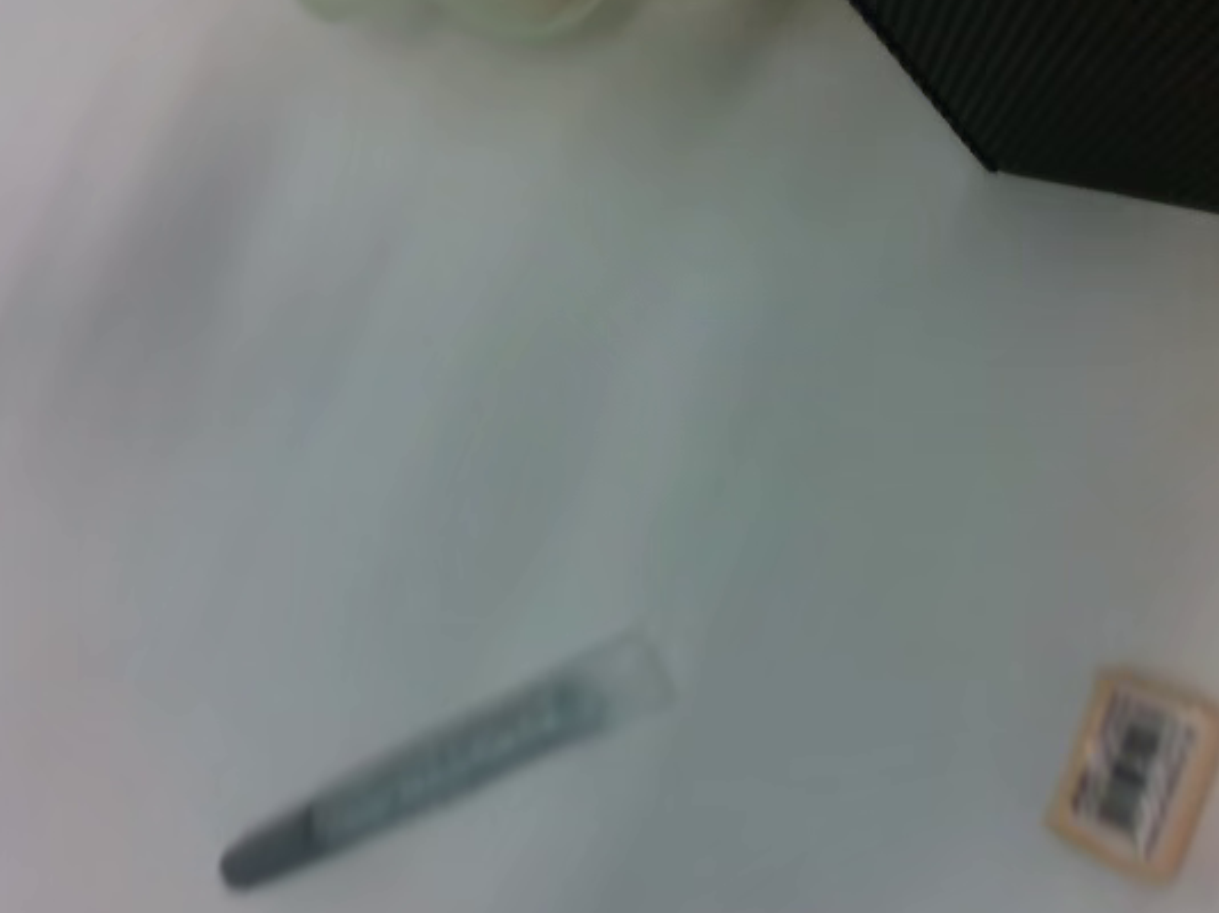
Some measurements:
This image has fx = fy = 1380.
Does the grey glue surpass 4.7 cm in width? Return a boolean. false
camera to the pen holder distance pls It's about 21.8 cm away.
Find the depth of the grey glue. That's 32.3 cm.
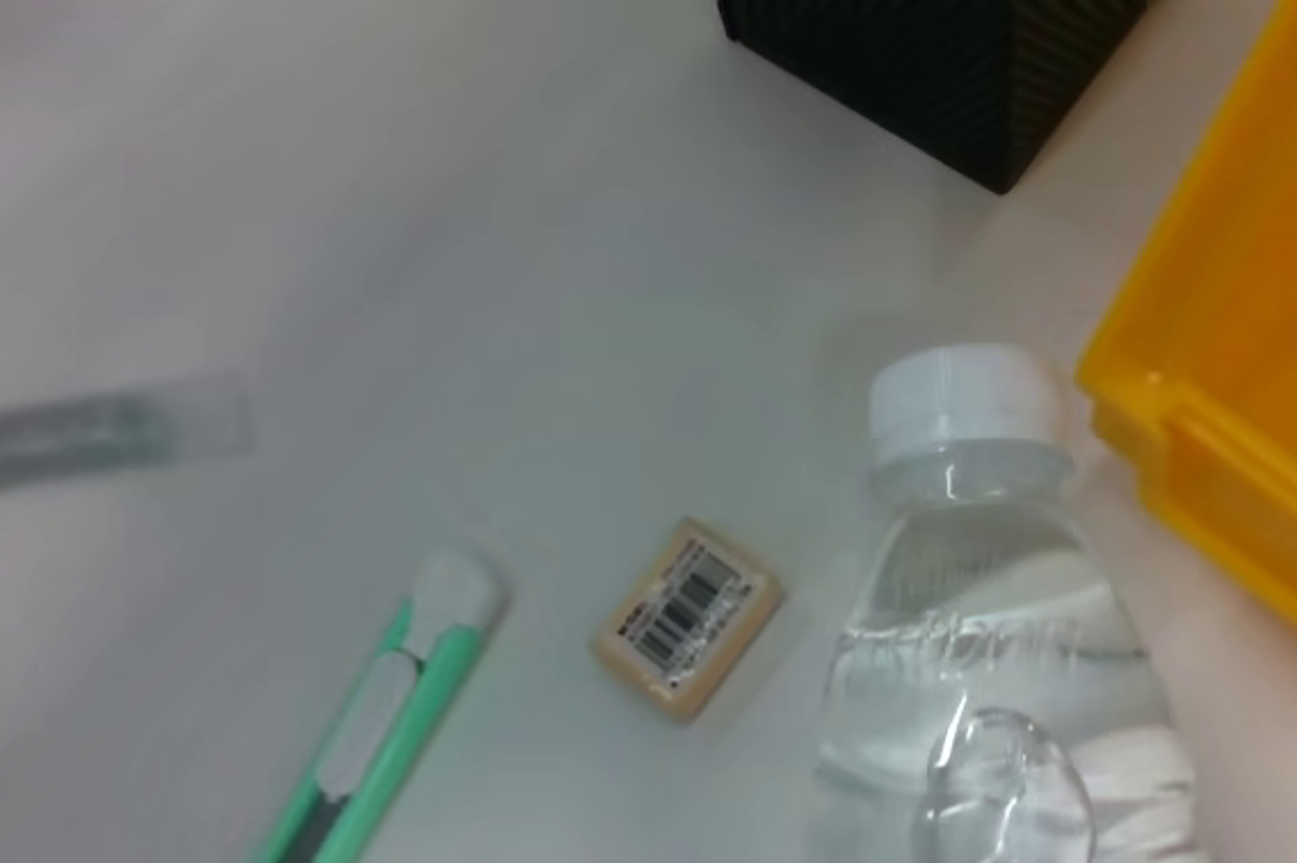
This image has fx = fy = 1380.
Does the eraser surpass 2 cm in width? Return a boolean. true
camera to the eraser distance pls It's about 25.1 cm away.
